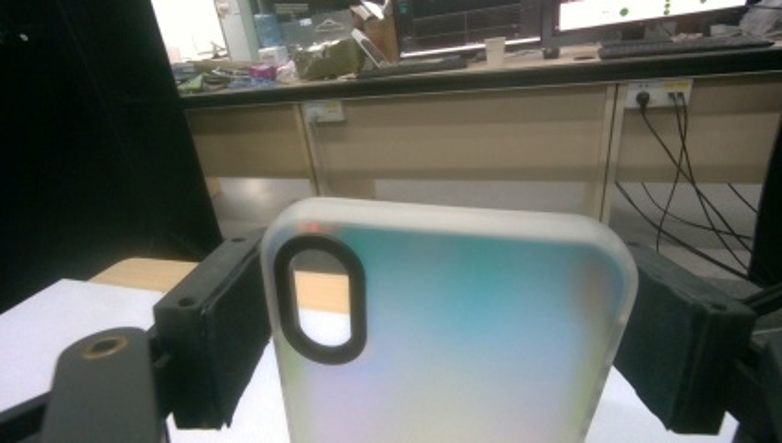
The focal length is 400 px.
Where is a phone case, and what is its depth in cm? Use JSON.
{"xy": [450, 322], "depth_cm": 7.5}
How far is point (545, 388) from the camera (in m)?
0.079
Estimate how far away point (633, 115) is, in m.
1.323
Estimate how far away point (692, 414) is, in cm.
7.4
